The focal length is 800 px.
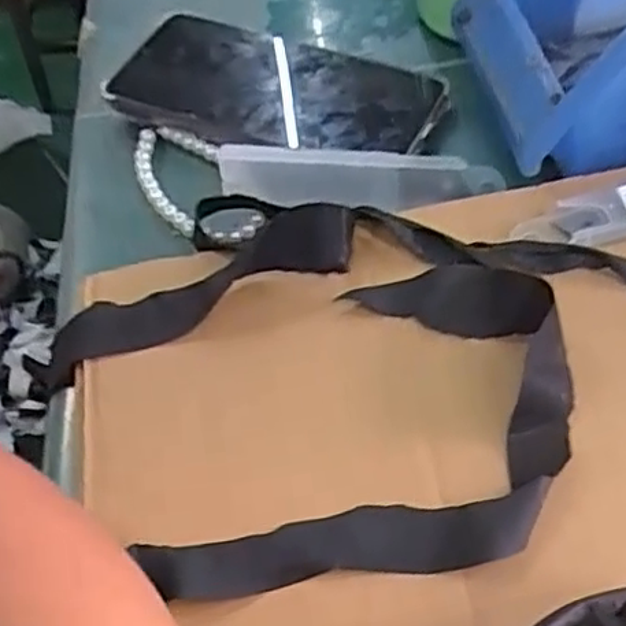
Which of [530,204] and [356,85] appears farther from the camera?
[356,85]

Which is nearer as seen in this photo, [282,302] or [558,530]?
[558,530]

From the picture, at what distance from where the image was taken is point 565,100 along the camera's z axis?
34.7 centimetres

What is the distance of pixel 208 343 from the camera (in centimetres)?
33.7

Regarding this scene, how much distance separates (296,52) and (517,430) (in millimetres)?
255

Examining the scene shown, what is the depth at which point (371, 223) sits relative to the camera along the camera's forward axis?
36.3 cm

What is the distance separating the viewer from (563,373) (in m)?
0.294

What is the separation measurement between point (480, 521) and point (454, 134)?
0.223 m

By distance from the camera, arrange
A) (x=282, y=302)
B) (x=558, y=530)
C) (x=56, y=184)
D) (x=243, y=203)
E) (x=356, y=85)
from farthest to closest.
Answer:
(x=56, y=184)
(x=356, y=85)
(x=243, y=203)
(x=282, y=302)
(x=558, y=530)

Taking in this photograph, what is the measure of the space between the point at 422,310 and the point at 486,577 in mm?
116

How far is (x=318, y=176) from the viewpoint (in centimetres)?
37.3

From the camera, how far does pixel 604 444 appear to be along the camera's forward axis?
10.90 inches

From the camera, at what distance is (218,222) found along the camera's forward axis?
1.310ft

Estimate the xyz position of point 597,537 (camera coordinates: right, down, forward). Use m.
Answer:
(0.096, 0.075, 0.255)

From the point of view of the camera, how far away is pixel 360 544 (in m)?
0.267

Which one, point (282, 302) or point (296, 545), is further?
point (282, 302)

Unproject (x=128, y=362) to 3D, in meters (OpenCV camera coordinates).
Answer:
(-0.075, 0.022, 0.342)

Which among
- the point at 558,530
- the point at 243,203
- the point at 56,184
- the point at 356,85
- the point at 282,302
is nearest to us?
the point at 558,530

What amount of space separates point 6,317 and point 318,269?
3.712 ft

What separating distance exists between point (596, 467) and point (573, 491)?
0.014m

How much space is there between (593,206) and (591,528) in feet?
0.489

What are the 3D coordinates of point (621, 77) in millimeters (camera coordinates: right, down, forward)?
(126, -94, 334)

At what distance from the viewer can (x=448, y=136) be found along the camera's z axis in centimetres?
41.5
